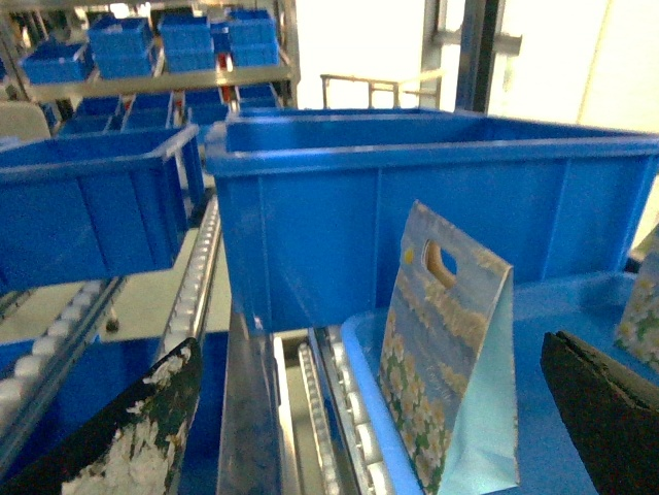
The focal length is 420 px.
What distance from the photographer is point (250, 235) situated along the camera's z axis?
362 mm

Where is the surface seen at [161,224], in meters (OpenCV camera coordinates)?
(-0.254, -0.045, 0.594)

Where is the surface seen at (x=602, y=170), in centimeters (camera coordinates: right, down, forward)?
(28.3, -9.1, 43.9)

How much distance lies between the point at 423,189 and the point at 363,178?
0.199 feet

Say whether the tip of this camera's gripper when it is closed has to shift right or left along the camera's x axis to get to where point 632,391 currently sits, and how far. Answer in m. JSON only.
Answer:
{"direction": "right", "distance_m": 0.045}

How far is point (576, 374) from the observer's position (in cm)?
8.9

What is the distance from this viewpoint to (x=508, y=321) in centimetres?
22.0

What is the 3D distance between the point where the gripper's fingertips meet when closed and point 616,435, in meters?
0.051

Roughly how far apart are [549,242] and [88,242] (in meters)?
0.588

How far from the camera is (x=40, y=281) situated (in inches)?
22.67

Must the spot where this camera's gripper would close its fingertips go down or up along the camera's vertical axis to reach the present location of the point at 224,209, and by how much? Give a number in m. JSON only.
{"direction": "up", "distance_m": 0.062}

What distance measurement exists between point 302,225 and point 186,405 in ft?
0.940

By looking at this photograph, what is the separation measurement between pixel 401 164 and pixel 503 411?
0.700 feet

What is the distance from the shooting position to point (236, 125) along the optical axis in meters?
0.621

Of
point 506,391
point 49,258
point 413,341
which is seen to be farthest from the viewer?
point 49,258

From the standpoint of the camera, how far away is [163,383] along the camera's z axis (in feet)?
0.262

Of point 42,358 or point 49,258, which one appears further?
point 49,258

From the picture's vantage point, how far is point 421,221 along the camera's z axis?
299 millimetres

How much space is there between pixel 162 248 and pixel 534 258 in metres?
0.500

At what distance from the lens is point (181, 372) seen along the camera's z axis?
3.41 inches

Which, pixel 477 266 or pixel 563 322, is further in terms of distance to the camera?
pixel 563 322

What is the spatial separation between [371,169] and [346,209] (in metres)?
0.042

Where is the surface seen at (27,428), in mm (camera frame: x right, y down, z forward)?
(-287, 160, 380)

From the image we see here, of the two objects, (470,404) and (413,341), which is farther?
(413,341)

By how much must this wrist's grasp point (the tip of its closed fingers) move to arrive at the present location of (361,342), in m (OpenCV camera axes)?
(0.014, 0.061, 0.297)

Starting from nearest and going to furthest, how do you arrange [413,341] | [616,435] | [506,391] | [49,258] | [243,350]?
[616,435], [506,391], [413,341], [243,350], [49,258]

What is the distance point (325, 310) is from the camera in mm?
413
